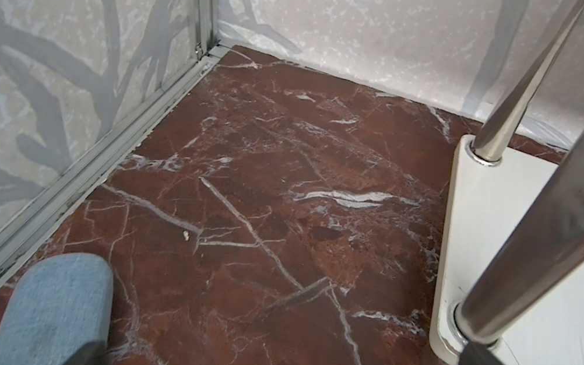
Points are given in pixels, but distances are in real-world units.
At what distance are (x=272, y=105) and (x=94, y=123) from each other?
0.207 m

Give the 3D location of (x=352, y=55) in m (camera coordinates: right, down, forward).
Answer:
(0.084, -0.167, 0.536)

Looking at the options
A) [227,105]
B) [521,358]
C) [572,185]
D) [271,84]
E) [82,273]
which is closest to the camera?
[572,185]

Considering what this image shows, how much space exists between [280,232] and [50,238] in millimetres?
188

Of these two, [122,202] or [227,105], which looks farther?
[227,105]

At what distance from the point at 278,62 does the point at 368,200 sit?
236 mm

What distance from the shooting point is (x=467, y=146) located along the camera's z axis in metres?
0.350

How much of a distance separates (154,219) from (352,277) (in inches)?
6.90

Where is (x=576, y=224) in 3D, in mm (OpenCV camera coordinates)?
(115, 15, 163)

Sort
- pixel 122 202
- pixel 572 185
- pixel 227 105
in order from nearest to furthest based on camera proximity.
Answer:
pixel 572 185 → pixel 122 202 → pixel 227 105

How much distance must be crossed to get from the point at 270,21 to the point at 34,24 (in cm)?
30.1

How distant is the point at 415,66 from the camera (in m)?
0.515

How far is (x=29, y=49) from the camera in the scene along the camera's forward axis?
0.338m

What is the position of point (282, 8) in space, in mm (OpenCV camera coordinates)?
(-13, -227, 526)

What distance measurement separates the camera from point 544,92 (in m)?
0.481

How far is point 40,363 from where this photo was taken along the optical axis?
23.2cm

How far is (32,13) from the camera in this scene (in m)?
0.328

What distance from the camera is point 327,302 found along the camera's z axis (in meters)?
0.317

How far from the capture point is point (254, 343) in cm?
29.1

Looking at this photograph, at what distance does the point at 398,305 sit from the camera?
1.060ft

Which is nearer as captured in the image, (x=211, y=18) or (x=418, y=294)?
(x=418, y=294)

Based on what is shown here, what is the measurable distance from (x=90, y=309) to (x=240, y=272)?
11.0cm

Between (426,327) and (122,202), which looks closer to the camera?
(426,327)
